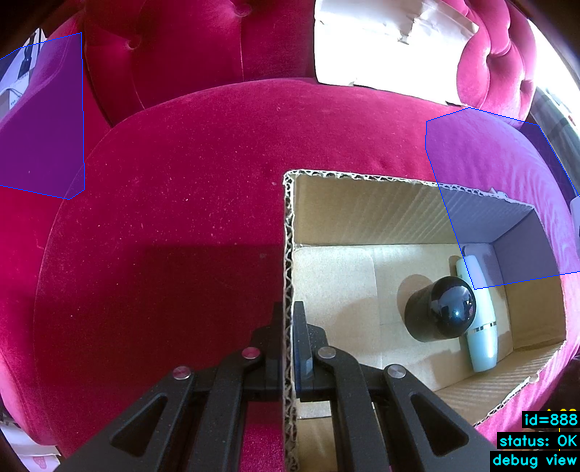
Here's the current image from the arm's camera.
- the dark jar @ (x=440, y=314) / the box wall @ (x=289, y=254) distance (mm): 90
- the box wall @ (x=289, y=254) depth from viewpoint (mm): 77
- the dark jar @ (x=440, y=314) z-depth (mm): 95
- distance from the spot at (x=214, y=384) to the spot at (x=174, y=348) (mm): 78
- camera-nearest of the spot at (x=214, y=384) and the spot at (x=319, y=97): spot at (x=214, y=384)
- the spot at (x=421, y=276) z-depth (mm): 138
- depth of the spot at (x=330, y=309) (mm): 131
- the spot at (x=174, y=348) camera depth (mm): 120
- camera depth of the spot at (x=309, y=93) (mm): 237
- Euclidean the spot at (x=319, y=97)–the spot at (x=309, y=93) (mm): 18
